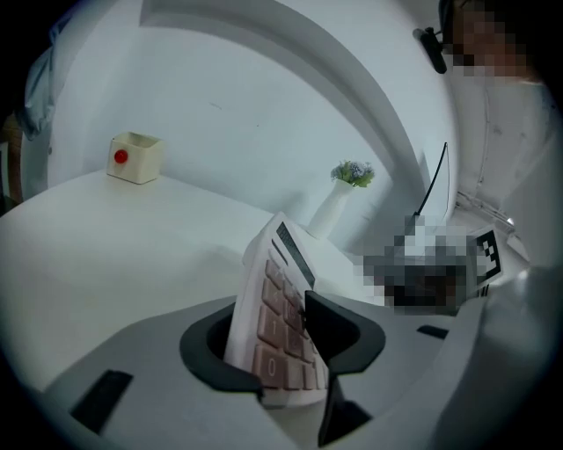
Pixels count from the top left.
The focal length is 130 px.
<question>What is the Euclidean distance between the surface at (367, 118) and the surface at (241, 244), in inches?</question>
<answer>34.6 in</answer>
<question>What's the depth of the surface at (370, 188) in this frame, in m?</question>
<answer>0.769 m</answer>
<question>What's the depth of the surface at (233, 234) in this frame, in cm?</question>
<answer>26.9 cm</answer>
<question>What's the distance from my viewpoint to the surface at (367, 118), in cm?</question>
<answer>53.4 cm</answer>
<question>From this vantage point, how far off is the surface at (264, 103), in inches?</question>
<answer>15.8 in</answer>
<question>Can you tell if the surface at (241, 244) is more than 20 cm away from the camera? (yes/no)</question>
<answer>yes</answer>
